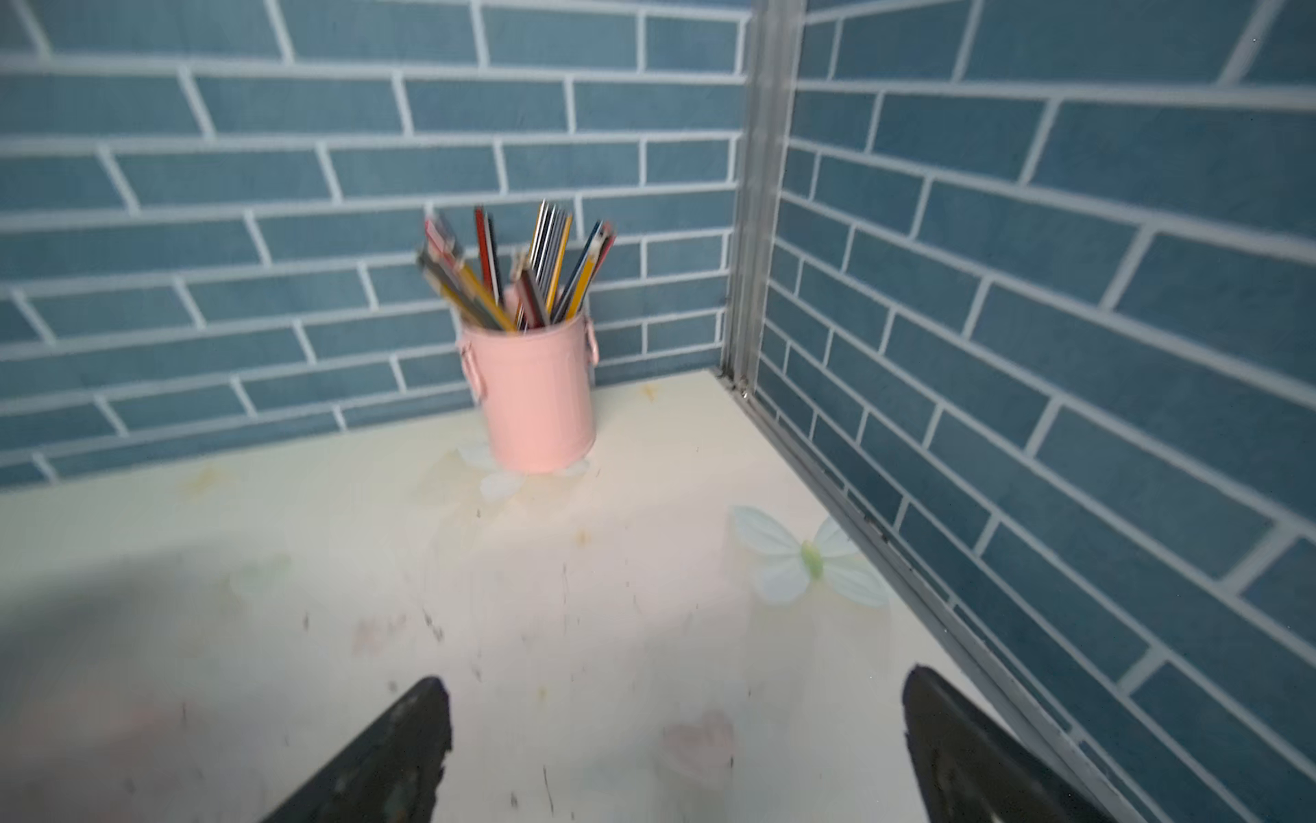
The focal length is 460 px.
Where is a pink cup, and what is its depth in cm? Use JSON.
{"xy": [528, 372], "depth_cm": 34.5}
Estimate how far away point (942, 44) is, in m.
0.288
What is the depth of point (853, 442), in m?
0.423
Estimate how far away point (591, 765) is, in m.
0.225
